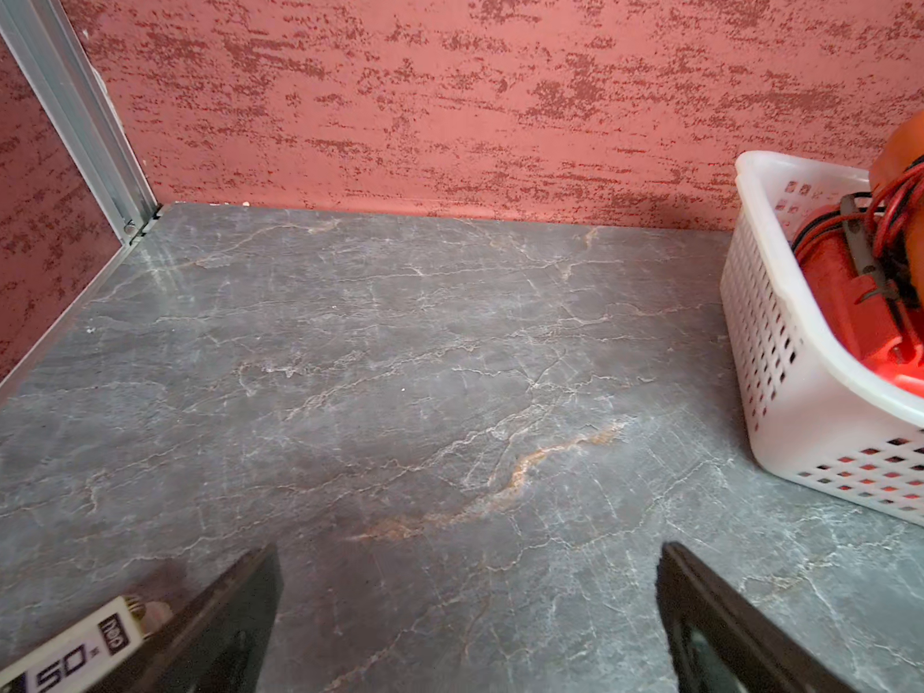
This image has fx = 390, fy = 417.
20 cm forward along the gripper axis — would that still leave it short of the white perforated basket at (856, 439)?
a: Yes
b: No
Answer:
b
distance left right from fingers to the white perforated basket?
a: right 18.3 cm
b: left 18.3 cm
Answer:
a
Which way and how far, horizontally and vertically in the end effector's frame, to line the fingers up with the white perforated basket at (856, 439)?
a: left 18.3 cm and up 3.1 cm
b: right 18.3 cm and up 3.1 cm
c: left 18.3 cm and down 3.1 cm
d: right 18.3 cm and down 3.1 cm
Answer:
d
